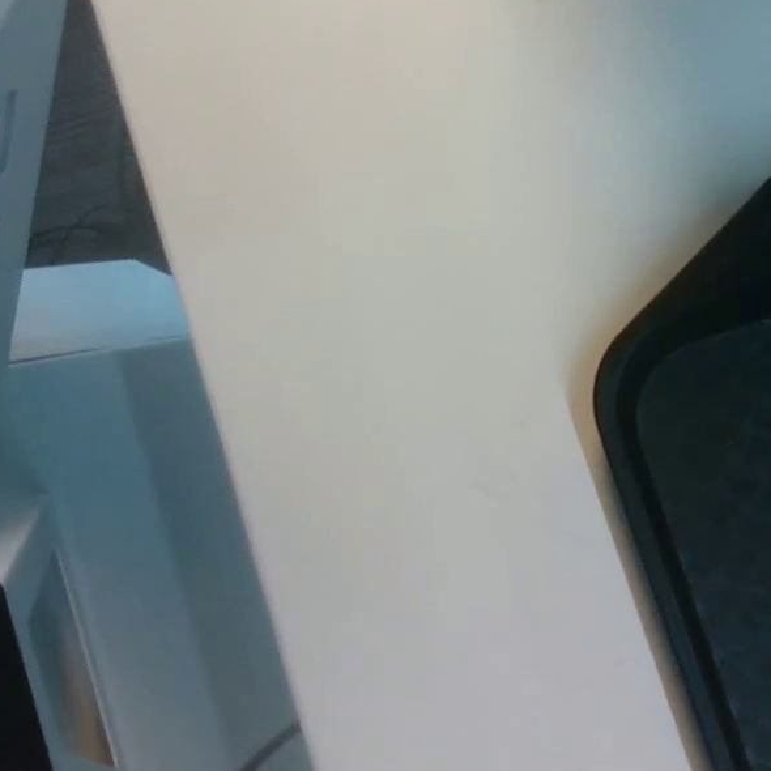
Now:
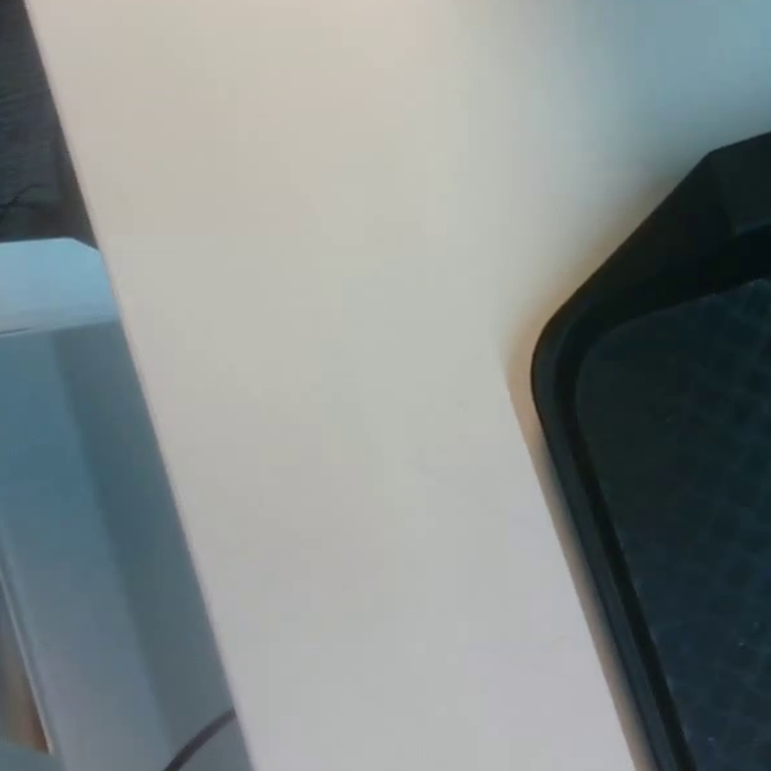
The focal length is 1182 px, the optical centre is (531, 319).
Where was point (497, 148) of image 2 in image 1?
[559, 172]
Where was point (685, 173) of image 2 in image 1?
[746, 196]
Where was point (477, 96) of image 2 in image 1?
[539, 121]
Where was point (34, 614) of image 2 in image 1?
[101, 630]
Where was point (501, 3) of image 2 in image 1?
[562, 30]
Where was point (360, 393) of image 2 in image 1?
[424, 415]
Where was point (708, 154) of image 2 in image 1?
out of view
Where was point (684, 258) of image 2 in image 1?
[746, 280]
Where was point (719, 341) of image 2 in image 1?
out of view
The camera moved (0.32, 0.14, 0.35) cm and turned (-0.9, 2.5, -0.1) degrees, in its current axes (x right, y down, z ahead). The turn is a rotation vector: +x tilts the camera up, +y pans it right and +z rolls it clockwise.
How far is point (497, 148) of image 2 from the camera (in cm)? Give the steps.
Same point in image 1: (559, 172)
Lens distortion: small
With the camera's turn undone = (559, 172) rotated by (0.9, -2.5, 0.1) degrees = (508, 153)
Parallax in x = 508 - 497 = 11 px
Pixels from centre = 508 - 531 = -23 px
Depth = (focal length × move right - pixels from centre × move ahead) / parallax = (1182 × 0.32 - (-23) × 0.35) / 11 = (378.24 - (-8.05)) / 11 = 386.29 / 11 = 35.1 cm
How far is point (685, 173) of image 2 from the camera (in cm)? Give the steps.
Same point in image 1: (746, 196)
Lens distortion: small
With the camera's turn undone = (746, 196) rotated by (0.9, -2.5, 0.1) degrees = (694, 178)
Parallax in x = 694 - 685 = 9 px, too small to triangulate
Depth ≈ 35.2 cm
